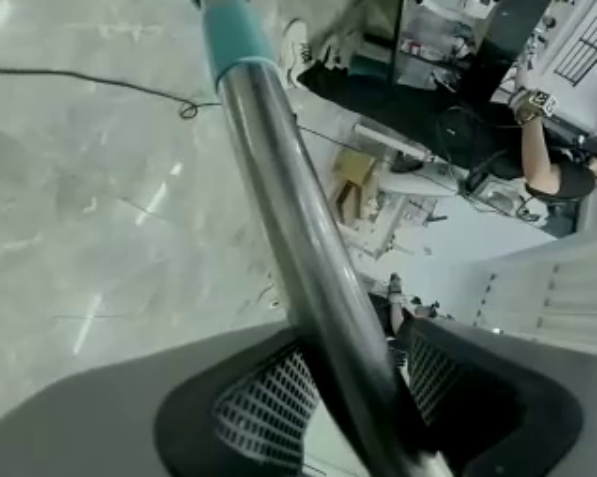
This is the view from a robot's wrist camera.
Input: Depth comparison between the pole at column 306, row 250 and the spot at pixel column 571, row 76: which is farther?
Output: the spot at pixel column 571, row 76
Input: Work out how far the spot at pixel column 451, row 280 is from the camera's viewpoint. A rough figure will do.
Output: 4.6 metres
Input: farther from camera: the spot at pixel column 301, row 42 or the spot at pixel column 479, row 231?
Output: the spot at pixel column 479, row 231
